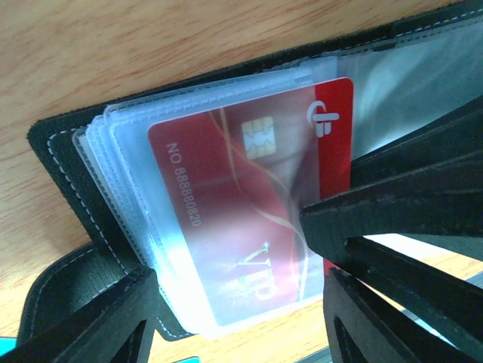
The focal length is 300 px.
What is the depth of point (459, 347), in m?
0.07
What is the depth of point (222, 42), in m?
0.08
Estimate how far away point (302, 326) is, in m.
0.15
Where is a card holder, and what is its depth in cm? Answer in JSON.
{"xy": [364, 53], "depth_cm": 8.2}
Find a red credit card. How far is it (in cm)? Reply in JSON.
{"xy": [237, 162], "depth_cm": 7.9}
